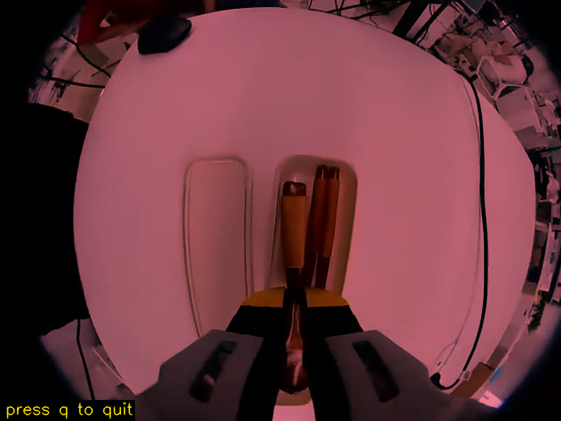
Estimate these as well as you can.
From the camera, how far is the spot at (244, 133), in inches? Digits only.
5.3
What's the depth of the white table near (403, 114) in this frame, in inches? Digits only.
5.6
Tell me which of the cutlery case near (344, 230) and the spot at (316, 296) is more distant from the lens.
cutlery case near (344, 230)
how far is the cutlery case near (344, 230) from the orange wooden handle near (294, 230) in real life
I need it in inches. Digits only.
1.9
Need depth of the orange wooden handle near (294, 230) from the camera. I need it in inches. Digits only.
4.1
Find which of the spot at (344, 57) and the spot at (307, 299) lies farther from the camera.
spot at (344, 57)
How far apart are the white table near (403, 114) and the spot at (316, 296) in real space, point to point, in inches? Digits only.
7.0
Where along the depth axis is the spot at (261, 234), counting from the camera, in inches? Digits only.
5.2
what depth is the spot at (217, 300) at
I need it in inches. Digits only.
5.1
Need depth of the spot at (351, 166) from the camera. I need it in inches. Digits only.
5.4
